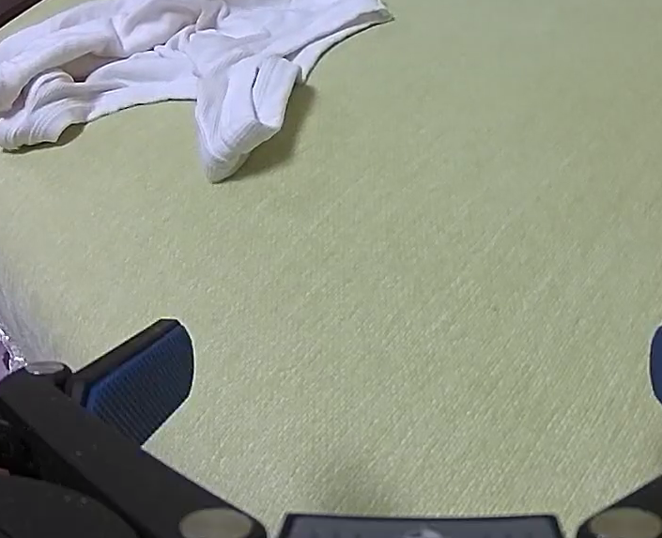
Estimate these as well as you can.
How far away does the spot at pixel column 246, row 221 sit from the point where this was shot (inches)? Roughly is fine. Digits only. 14
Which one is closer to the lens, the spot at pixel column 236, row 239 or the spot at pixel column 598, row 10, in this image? spot at pixel column 236, row 239
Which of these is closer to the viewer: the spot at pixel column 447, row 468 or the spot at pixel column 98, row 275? spot at pixel column 447, row 468
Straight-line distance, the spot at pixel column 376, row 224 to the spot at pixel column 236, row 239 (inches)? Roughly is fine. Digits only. 3
